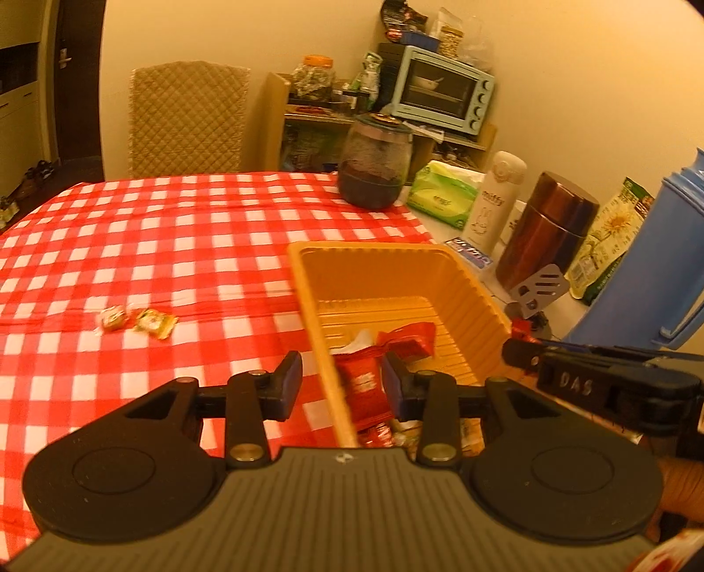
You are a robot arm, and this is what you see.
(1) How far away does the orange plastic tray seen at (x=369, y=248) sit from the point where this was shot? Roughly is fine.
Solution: approximately 15 inches
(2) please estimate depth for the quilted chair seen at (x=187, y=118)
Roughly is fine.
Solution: approximately 37 inches
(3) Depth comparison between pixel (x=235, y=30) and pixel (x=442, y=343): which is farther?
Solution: pixel (x=235, y=30)
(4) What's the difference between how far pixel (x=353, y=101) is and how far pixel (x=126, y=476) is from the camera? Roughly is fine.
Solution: approximately 40 inches
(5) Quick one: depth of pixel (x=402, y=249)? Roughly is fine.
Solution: approximately 15 inches
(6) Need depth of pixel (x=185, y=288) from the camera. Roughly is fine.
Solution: approximately 14 inches
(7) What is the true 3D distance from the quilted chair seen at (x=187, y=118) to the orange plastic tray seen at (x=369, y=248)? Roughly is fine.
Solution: approximately 38 inches
